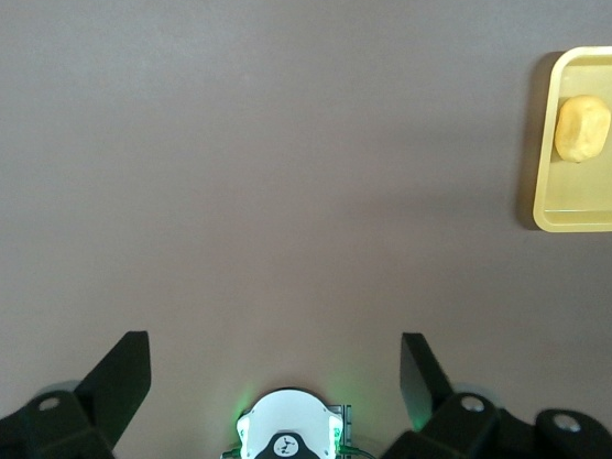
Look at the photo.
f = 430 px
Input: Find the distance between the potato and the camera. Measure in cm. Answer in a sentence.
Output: Its depth is about 57.6cm.
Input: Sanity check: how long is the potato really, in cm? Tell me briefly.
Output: Maybe 8.9cm.
